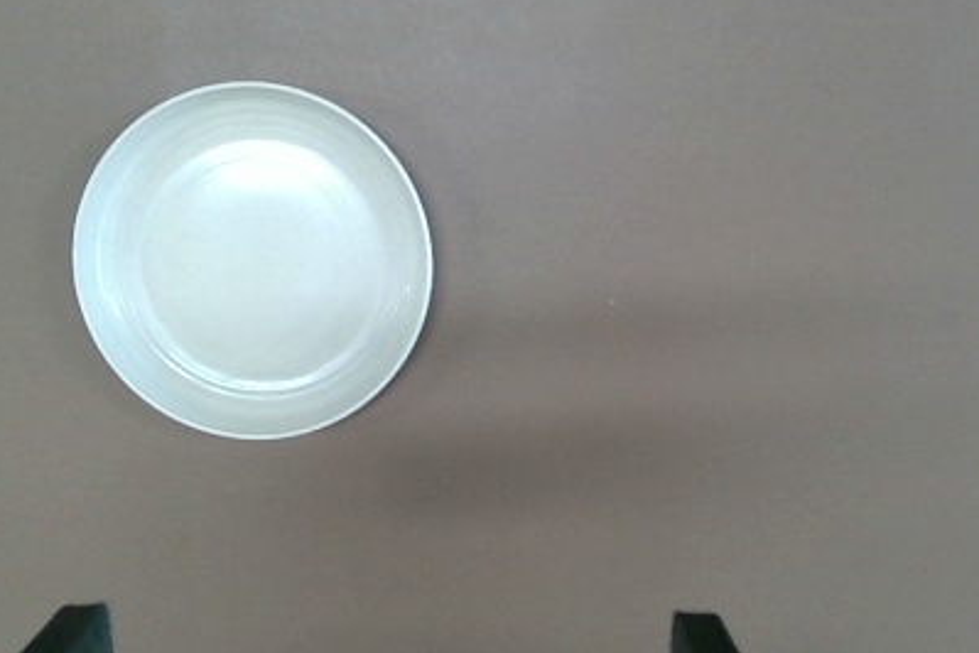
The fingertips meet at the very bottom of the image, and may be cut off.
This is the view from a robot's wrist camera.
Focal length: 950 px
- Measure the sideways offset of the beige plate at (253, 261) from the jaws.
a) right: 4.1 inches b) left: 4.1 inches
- b
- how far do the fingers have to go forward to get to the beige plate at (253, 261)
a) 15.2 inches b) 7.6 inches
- a
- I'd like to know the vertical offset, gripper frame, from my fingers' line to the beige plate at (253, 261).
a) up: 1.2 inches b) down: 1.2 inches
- a
